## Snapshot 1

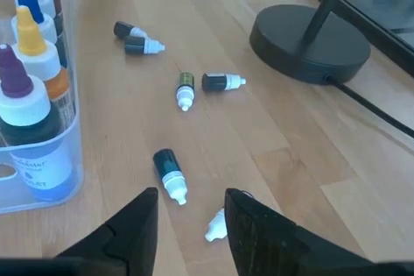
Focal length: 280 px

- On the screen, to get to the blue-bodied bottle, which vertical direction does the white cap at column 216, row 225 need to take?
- Up
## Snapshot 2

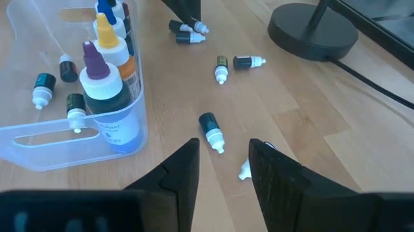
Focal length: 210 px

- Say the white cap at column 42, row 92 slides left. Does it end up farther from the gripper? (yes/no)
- Yes
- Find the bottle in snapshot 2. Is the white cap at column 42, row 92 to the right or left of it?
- Left
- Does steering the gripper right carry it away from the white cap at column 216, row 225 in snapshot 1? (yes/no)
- No
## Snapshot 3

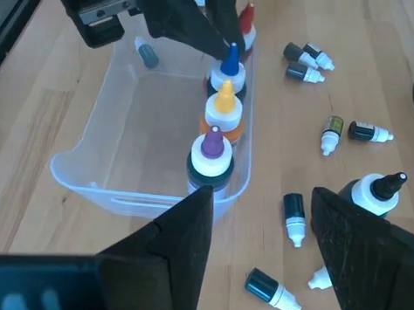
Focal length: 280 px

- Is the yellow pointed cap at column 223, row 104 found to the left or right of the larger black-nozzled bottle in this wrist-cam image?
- Left
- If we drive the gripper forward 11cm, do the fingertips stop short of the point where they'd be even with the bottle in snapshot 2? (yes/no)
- Yes
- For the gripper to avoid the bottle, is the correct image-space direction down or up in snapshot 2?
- Down
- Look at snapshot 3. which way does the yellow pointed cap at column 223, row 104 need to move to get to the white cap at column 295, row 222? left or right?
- Right
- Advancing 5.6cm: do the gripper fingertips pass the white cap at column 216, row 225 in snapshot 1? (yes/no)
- No
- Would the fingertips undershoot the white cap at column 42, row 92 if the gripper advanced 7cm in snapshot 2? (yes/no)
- Yes
